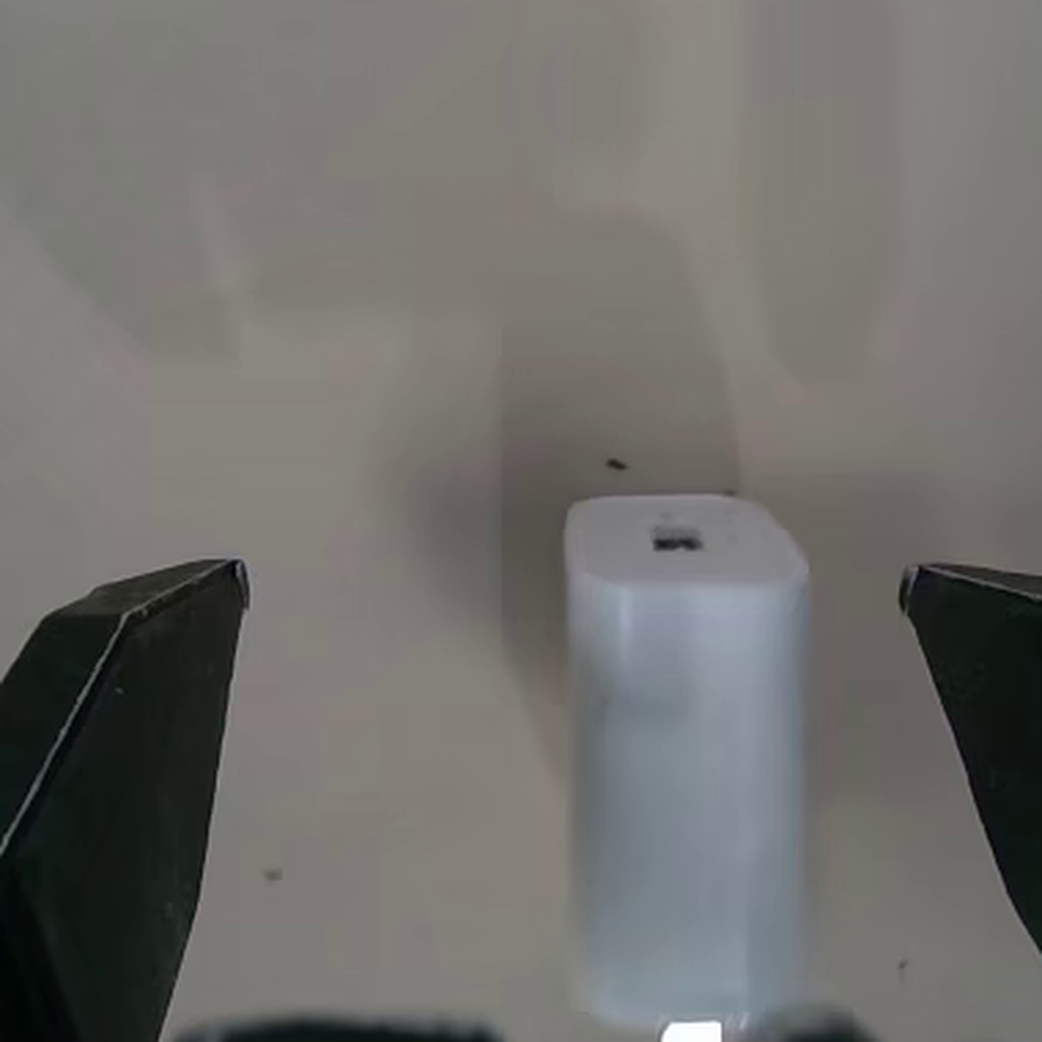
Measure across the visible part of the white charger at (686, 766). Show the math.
Actual size ≈ 5.7 cm
Endpoints: (686, 497), (686, 1021)
Size in the image = 1021 - 497 = 524 px
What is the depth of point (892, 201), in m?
0.128
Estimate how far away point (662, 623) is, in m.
0.106
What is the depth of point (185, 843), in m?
0.085
